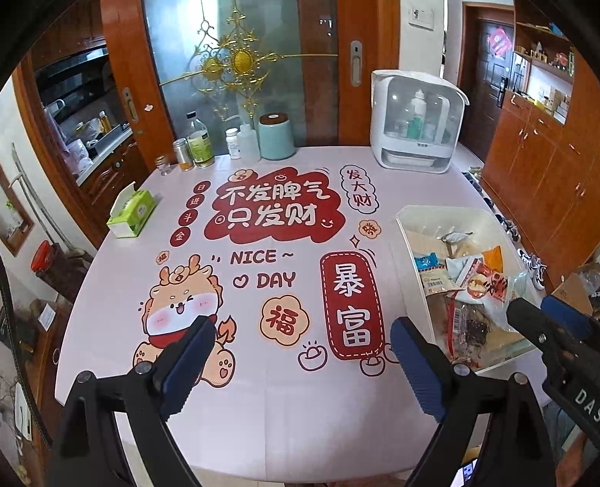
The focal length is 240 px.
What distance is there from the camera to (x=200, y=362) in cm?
8.9

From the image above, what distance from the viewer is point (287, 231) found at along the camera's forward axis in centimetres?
48.6

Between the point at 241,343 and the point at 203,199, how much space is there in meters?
0.408

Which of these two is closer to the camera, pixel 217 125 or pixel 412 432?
pixel 412 432

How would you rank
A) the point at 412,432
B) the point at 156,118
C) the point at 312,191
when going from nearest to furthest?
1. the point at 412,432
2. the point at 312,191
3. the point at 156,118

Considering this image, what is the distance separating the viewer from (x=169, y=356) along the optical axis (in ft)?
0.248

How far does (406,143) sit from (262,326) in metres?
0.560

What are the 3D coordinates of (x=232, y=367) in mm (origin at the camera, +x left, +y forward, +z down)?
(101, 308, 183)

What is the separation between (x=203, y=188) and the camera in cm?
62.4

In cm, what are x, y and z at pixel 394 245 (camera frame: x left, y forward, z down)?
(-17.3, 41.1, 0.2)

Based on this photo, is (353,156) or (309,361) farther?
(353,156)

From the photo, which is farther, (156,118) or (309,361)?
(156,118)

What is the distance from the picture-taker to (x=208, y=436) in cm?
23.3

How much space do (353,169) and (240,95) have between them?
0.427 metres

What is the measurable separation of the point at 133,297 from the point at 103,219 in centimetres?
121.7

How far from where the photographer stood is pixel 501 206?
4.852ft

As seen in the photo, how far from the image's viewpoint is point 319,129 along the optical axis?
0.746 m

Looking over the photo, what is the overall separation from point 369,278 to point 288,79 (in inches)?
24.81

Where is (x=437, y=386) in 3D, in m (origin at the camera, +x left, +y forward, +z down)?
(-0.047, 0.059, 0.048)

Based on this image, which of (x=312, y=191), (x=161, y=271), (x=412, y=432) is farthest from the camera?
(x=312, y=191)

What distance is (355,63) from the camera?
1.794 feet

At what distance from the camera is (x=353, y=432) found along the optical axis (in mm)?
236

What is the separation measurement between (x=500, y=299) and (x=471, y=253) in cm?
15.0
